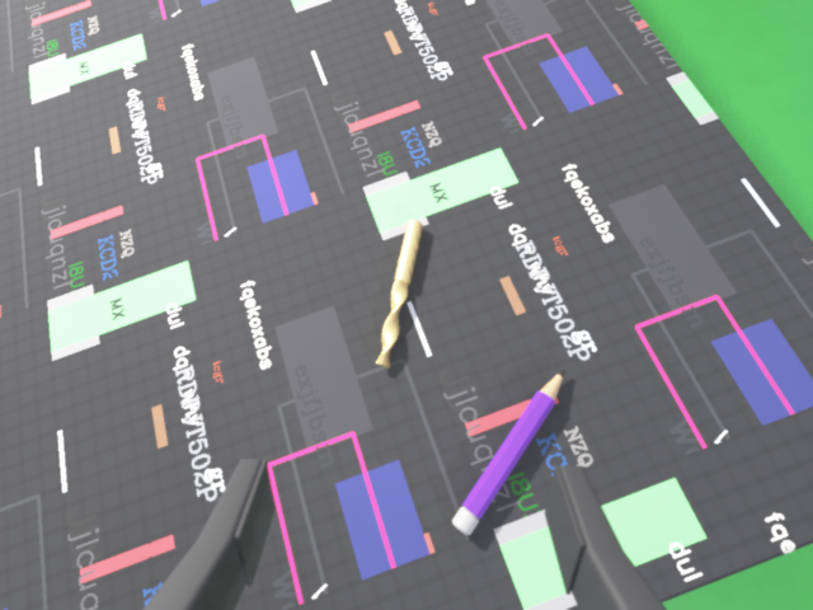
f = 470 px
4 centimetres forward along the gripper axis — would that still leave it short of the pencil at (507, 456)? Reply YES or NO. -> YES
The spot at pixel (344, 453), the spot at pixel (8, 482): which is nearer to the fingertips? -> the spot at pixel (344, 453)
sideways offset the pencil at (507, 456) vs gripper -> right by 4.5 centimetres
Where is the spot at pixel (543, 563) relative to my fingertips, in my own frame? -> right by 5.9 centimetres, then down by 10.9 centimetres, then forward by 5.0 centimetres
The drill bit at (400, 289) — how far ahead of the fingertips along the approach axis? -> approximately 14.9 centimetres
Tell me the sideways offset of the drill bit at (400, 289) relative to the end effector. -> left by 0.7 centimetres
